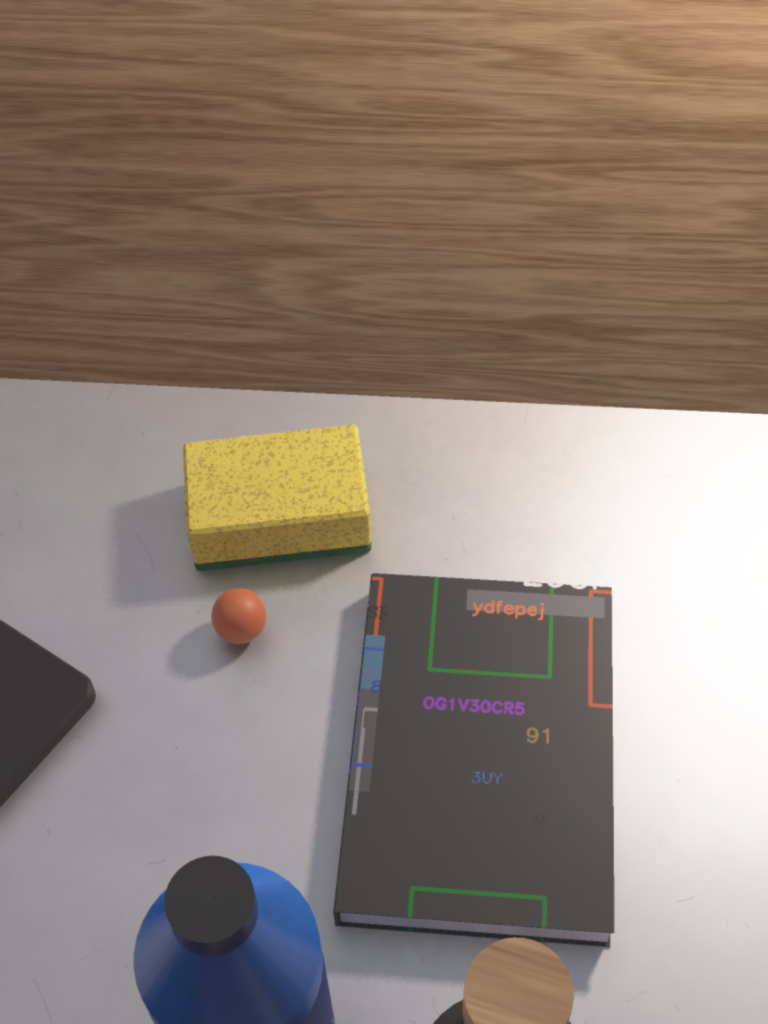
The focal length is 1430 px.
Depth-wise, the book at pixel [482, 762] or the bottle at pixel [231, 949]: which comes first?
the bottle
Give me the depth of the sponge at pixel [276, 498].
0.736m
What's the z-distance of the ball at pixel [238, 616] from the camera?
0.706m
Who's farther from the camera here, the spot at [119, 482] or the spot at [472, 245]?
the spot at [472, 245]
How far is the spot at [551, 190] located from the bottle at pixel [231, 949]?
0.668m
